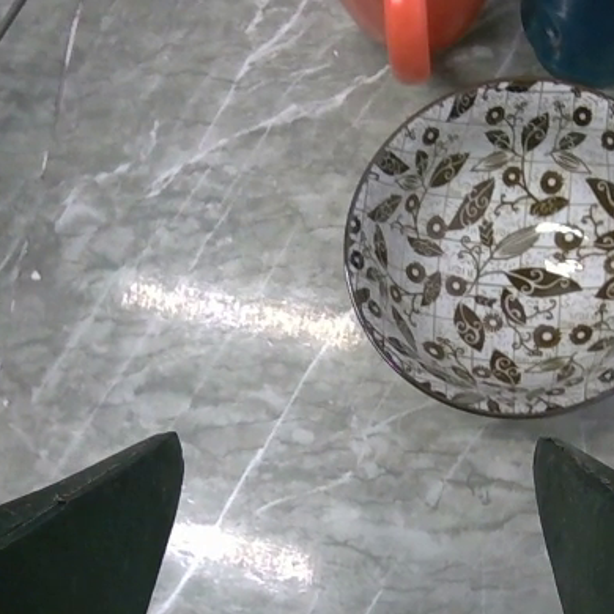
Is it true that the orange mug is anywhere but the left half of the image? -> Yes.
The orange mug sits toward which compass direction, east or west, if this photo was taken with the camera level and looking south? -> West.
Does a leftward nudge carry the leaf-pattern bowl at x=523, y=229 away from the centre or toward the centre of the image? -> Toward the centre.
